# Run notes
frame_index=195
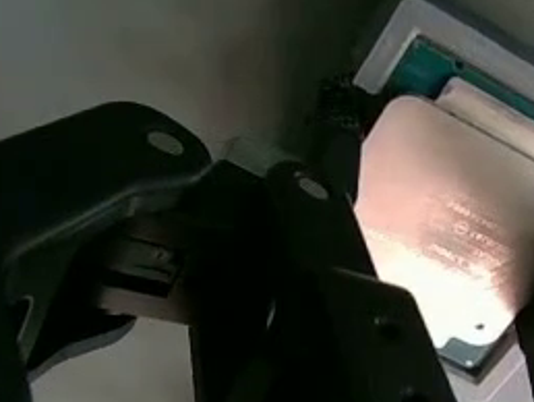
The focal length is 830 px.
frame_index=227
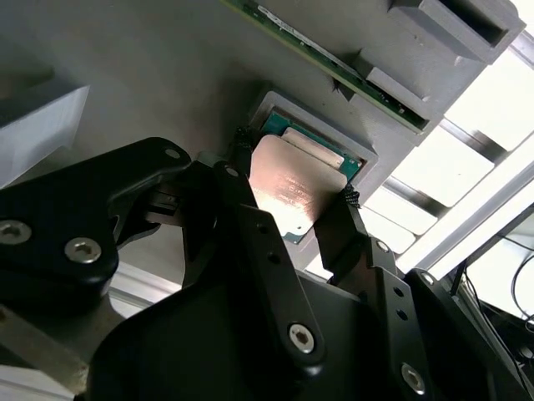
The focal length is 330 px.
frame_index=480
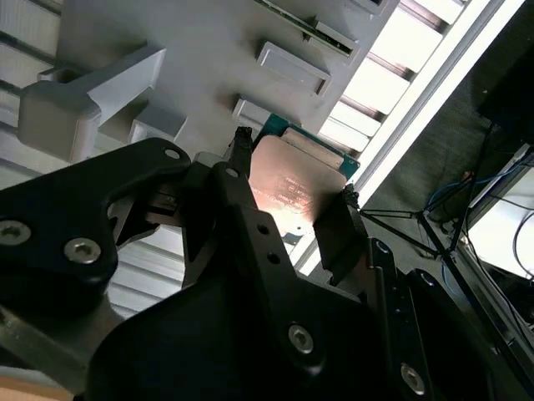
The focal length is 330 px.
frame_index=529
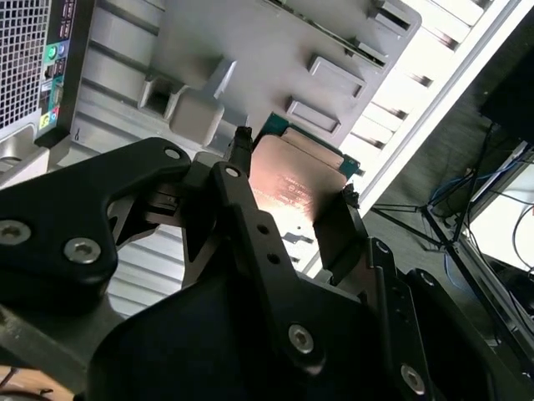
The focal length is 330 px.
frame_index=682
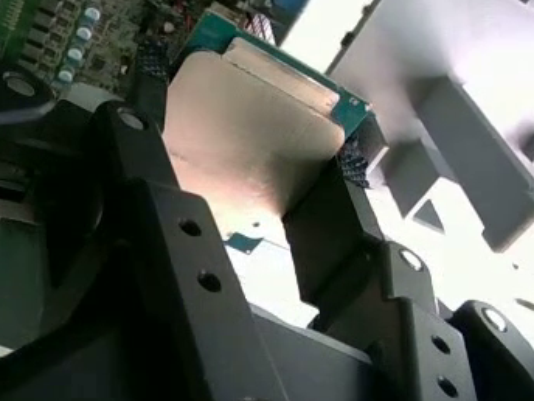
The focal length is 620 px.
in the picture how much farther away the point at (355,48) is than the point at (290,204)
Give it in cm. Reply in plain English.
About 22.0 cm.

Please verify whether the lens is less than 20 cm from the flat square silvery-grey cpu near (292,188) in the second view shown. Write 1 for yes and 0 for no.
1

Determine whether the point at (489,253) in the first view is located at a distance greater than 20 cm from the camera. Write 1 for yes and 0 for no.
0

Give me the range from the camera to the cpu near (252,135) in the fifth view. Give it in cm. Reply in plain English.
Approximately 14.2 cm.

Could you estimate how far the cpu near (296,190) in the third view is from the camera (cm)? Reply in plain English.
That's 14.6 cm.

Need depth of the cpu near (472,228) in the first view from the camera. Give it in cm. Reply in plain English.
Maybe 14.1 cm.

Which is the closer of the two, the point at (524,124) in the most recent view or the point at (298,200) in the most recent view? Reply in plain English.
The point at (298,200) in the most recent view is nearer.

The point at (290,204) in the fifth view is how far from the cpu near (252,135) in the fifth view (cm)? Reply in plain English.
About 2.1 cm.

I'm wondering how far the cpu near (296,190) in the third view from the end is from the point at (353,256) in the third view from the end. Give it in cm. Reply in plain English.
The distance is about 3.8 cm.

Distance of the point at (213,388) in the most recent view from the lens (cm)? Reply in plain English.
About 6.4 cm.

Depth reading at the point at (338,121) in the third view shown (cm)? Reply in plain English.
Somewhere near 29.4 cm.

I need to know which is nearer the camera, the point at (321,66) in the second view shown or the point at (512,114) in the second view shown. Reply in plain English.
The closer one is the point at (321,66) in the second view shown.

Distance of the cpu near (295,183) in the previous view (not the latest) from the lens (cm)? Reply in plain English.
That's 14.4 cm.

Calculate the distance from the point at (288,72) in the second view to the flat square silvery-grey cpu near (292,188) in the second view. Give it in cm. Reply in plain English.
4.9 cm

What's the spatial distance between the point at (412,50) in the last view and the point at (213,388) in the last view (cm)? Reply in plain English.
It comes to 34.2 cm.

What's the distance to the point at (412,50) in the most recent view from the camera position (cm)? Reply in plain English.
I'd say 37.5 cm.

